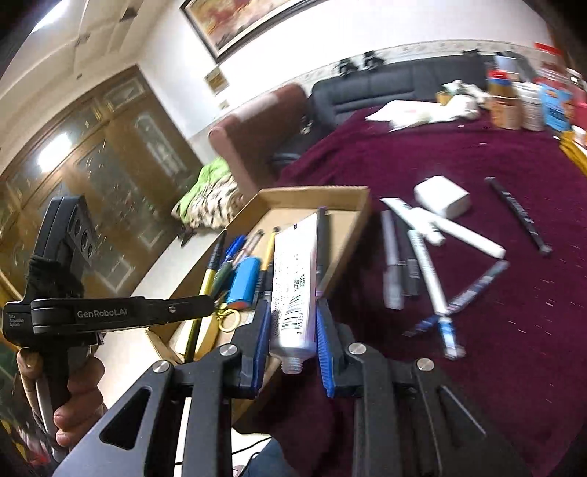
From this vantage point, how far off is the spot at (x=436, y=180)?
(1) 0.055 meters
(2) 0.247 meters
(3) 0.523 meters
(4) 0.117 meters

2

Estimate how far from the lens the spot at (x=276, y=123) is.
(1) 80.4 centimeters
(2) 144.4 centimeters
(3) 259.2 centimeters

2

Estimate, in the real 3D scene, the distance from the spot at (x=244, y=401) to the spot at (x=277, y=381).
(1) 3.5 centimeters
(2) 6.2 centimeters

1

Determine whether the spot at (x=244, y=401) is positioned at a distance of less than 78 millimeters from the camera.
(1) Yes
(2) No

2

